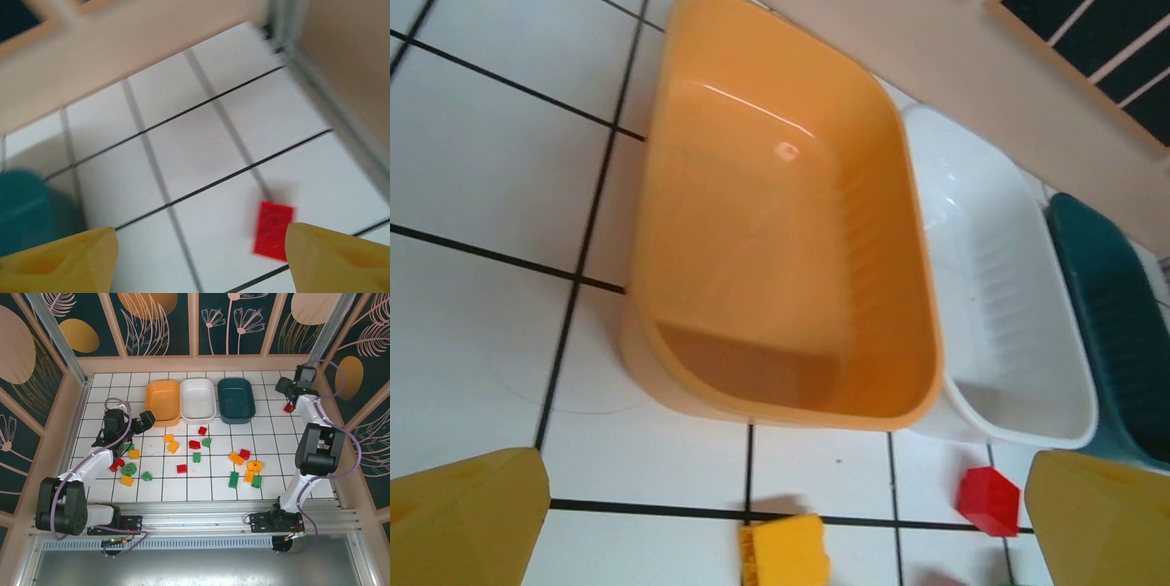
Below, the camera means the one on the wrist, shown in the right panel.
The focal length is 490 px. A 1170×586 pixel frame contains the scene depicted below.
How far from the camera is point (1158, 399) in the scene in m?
0.45

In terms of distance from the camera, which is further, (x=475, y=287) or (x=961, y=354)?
(x=961, y=354)

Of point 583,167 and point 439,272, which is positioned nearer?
point 439,272

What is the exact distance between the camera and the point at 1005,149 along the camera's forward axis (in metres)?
0.56

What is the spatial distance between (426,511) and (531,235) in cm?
18.6

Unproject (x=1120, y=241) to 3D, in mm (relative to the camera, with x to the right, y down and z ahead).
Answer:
(346, -53, 493)

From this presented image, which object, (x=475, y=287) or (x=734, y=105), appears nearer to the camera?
(x=475, y=287)

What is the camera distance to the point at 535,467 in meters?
0.09

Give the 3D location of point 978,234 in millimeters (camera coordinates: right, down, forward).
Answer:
(178, -53, 440)

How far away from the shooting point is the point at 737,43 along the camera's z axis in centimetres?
30.1

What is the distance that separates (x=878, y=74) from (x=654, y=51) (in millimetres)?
245

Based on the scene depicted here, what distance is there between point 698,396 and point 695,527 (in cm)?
8.1

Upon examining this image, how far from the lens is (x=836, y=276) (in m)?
0.32

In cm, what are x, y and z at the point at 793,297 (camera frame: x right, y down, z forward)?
(0.8, 0.3, 30.0)

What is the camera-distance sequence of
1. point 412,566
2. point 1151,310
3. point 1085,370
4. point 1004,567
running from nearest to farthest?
point 412,566, point 1004,567, point 1085,370, point 1151,310

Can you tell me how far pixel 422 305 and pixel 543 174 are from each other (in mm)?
86

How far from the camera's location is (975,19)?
427mm

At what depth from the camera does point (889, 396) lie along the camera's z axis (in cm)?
25.7

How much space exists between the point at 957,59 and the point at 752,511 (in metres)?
0.44

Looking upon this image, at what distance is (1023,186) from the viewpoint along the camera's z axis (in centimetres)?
41.3

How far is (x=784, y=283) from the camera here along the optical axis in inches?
11.81

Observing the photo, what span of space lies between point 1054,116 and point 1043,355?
0.950 ft

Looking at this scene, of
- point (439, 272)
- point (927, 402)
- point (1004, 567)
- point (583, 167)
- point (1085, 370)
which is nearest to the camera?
point (439, 272)
